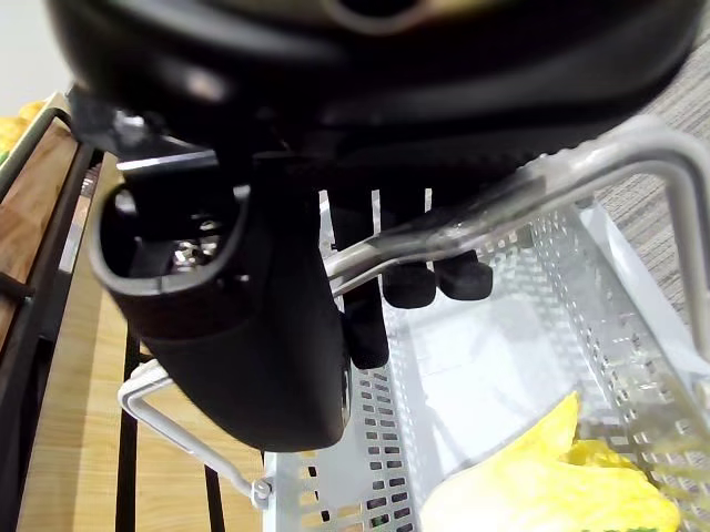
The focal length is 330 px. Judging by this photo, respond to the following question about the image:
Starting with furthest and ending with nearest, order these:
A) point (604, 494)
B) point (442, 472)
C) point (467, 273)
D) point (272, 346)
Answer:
point (442, 472)
point (604, 494)
point (467, 273)
point (272, 346)

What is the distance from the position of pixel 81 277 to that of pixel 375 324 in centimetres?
44.0

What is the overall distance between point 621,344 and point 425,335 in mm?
207

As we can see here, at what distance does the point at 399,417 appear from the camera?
366mm

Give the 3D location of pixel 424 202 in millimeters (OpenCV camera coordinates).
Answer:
(17, -19, 93)

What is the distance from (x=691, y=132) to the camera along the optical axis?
0.671m

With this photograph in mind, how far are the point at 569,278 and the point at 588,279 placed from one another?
50 mm

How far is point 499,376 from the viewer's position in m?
0.339

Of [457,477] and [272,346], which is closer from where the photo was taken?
[272,346]

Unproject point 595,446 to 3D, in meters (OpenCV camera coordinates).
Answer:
(0.180, 0.136, 0.259)

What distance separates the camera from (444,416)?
0.352m

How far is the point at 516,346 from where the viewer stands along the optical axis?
1.108 feet

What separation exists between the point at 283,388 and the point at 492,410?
321 mm

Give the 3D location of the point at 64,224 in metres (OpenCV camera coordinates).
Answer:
(-0.375, -0.059, 0.423)

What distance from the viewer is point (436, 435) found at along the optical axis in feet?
1.140

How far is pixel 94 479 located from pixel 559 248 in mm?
440

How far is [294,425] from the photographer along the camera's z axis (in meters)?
0.079

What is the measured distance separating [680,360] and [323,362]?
168 mm

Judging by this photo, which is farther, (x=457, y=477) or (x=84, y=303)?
(x=84, y=303)

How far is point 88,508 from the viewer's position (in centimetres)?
26.9

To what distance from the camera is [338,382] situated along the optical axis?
90mm

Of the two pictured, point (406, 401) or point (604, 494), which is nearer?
point (604, 494)

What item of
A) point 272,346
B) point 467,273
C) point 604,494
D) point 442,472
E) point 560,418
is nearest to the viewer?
point 272,346
